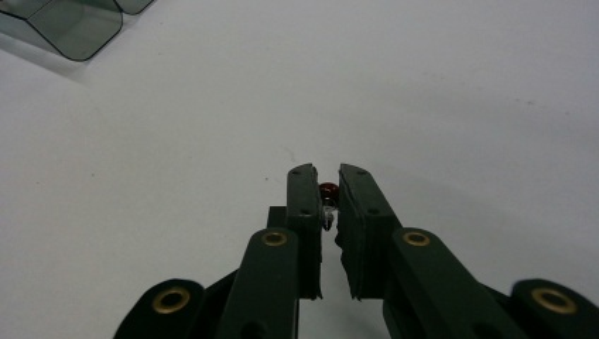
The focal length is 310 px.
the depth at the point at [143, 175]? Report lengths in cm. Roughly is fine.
17 centimeters

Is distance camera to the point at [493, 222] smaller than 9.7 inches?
yes

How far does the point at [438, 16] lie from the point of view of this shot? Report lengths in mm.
189 millimeters

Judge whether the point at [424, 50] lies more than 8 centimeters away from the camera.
yes

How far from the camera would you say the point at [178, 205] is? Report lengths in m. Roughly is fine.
0.16 meters

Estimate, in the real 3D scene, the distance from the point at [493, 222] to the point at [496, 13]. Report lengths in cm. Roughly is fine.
13 centimeters

